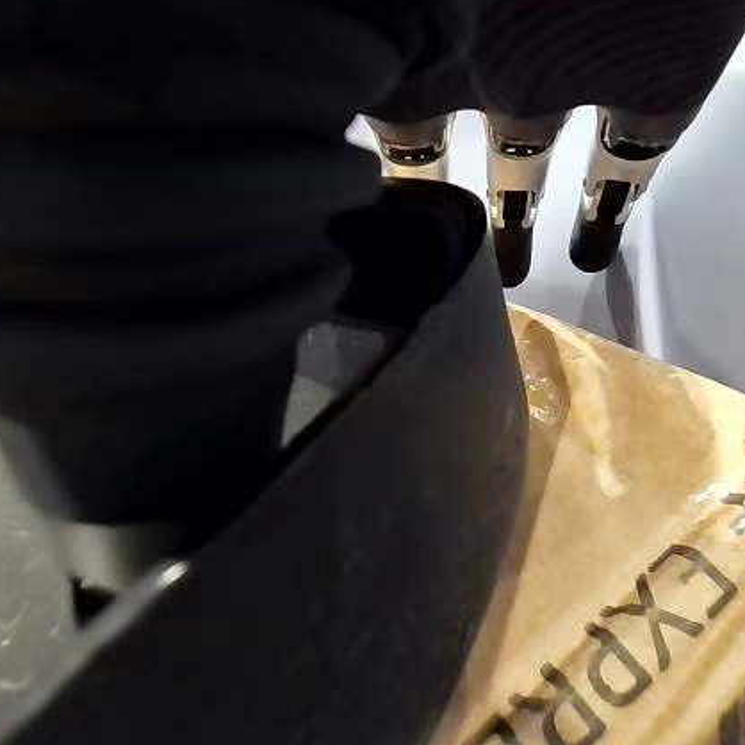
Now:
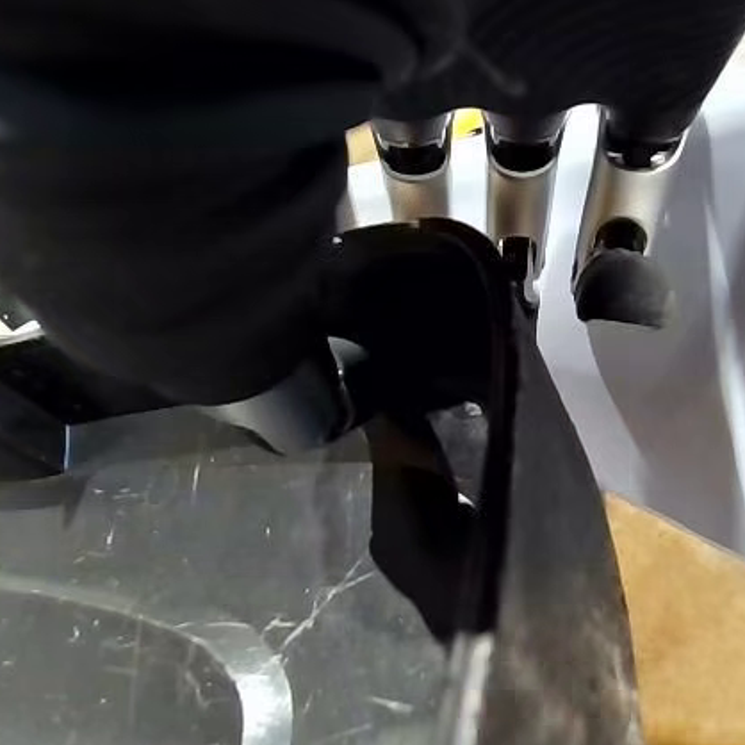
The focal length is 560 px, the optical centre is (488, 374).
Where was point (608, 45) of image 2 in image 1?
on the gripper
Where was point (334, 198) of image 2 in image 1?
on the gripper
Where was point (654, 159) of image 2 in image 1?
on the gripper
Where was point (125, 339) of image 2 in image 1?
on the gripper
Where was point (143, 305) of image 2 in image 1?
on the gripper
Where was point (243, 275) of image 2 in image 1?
on the gripper
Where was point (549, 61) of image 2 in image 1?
on the gripper
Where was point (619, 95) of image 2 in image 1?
on the gripper
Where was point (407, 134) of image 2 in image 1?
on the gripper
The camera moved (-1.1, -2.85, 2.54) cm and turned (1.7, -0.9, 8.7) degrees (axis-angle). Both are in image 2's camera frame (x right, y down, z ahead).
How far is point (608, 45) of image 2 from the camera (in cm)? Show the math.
In image 1: it moves with the camera, so can't triangulate
Depth ≈ 7.1 cm
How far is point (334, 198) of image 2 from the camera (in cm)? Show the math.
In image 1: it moves with the camera, so can't triangulate
Depth ≈ 6.5 cm
